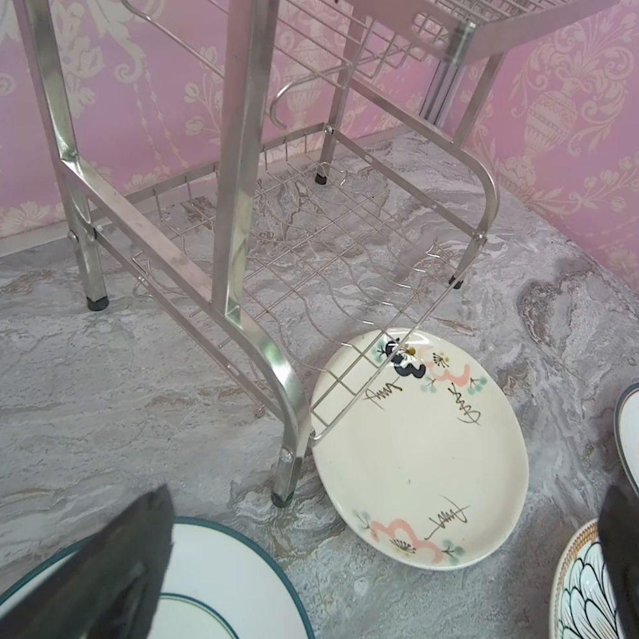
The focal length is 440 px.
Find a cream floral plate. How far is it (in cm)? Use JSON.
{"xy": [422, 464], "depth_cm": 38.6}
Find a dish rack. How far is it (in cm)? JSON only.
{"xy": [322, 254], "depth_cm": 52.2}
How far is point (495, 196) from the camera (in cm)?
47.3
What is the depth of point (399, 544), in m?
0.332
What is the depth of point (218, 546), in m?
0.286
